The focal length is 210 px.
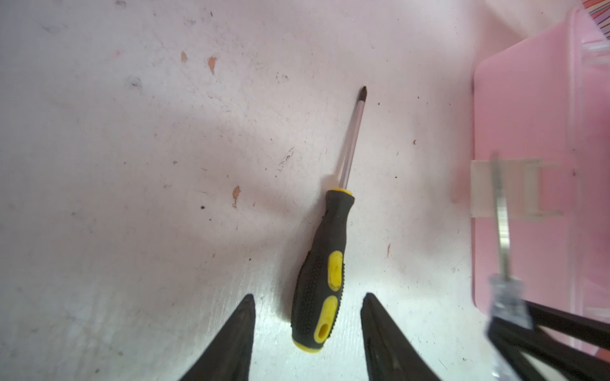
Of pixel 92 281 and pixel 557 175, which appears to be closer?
pixel 92 281

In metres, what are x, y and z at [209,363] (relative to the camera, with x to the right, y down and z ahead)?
(-0.028, 0.046, 0.060)

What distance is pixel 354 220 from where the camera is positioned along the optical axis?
0.151 metres

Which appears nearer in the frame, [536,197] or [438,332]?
[536,197]

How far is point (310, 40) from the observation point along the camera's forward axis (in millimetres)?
135

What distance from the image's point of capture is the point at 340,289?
4.68 inches

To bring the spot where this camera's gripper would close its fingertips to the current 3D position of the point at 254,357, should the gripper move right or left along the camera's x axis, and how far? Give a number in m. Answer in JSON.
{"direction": "left", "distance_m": 0.029}

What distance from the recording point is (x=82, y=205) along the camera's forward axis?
8.6 centimetres

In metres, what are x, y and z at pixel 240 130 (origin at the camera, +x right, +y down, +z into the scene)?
(-0.036, -0.028, 0.115)

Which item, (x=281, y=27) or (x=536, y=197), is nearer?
(x=281, y=27)

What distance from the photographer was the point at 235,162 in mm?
114

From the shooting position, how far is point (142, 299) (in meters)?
0.095

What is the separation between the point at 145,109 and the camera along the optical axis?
0.314ft

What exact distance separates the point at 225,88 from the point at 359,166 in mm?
97

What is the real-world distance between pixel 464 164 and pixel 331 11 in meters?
0.185

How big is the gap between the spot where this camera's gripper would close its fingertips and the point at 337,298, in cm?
3.0

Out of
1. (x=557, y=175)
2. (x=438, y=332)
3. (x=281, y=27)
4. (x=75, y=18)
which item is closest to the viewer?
(x=75, y=18)

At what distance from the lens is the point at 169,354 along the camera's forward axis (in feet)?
0.328

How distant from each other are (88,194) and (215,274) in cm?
6.2

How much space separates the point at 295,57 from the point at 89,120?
0.105 metres

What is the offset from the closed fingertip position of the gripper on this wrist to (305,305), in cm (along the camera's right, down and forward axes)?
(0.0, 0.8, 1.9)

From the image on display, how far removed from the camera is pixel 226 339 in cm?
6.8

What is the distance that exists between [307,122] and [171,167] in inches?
3.07

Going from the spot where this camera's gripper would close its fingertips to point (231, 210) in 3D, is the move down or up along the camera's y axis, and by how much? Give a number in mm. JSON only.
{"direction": "up", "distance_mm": 39}

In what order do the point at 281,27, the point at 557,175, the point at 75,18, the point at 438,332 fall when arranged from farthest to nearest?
the point at 438,332, the point at 557,175, the point at 281,27, the point at 75,18

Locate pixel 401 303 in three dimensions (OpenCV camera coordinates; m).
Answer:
(0.077, 0.089, 0.174)

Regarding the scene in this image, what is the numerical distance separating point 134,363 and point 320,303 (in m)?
0.087
